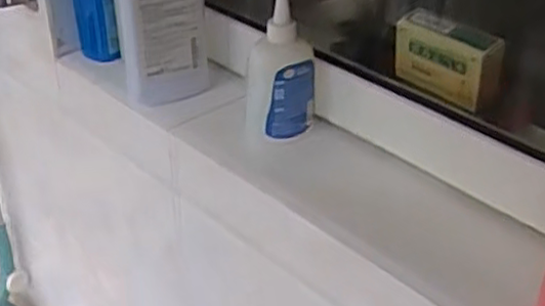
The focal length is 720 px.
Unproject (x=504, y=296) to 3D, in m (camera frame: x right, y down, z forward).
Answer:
(0.165, 0.102, 0.504)

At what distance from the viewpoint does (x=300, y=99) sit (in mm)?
659

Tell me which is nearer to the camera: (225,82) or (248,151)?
(248,151)

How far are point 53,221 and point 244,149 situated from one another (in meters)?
0.565

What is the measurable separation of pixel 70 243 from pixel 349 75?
64.5 cm

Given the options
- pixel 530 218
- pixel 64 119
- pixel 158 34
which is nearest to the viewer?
pixel 530 218

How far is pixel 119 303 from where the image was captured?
110.3cm

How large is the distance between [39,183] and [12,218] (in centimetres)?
12.5

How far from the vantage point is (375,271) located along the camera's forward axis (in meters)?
0.542

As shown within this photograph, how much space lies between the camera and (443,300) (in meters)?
0.507

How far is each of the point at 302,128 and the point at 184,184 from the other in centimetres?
13.5

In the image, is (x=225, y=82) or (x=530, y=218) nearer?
(x=530, y=218)

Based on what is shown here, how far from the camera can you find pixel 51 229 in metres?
1.130

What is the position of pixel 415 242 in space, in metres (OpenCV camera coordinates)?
(0.110, 0.069, 0.551)

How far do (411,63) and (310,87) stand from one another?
136mm

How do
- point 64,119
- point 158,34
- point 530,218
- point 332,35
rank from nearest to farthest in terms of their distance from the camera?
point 530,218, point 158,34, point 332,35, point 64,119

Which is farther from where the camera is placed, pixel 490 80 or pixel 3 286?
pixel 3 286

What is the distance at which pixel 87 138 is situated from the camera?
0.902 meters

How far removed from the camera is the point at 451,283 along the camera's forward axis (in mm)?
518

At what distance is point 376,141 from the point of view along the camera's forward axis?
0.648 meters

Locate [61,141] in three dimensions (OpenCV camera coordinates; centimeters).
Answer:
(-27.7, -1.5, 96.4)

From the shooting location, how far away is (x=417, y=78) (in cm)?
73.1

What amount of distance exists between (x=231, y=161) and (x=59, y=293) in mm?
652
